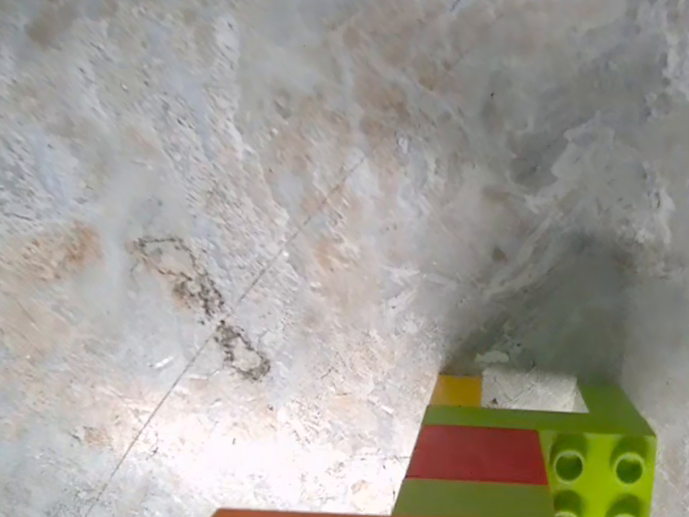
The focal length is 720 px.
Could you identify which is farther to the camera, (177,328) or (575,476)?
(177,328)

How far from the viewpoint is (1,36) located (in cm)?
24.3

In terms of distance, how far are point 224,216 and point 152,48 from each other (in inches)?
1.86

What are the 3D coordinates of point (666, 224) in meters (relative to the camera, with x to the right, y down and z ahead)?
(0.104, -0.011, 0.220)

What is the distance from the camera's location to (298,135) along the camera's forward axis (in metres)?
0.234

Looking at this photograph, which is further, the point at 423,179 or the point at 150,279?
the point at 150,279

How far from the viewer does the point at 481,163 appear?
0.742 ft

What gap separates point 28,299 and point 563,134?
0.178 metres

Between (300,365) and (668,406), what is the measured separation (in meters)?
0.128

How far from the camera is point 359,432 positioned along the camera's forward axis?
0.820 ft

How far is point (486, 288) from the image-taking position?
233 mm

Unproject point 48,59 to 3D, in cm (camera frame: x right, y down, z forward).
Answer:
(-8.1, -5.1, 24.2)

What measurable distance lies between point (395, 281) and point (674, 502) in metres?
0.127

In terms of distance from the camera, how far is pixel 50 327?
26.0cm

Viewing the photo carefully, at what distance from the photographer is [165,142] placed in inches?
9.50

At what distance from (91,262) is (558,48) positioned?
158 mm

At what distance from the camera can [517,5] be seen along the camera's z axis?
216mm

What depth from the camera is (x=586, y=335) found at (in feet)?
0.756

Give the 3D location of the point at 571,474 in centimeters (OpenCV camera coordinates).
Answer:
(6.4, 5.7, 18.8)

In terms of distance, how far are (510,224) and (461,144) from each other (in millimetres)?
28

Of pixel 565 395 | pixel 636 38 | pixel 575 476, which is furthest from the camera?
pixel 565 395

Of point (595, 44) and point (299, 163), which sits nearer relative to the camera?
point (595, 44)

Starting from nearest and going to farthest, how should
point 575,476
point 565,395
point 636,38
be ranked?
point 575,476, point 636,38, point 565,395
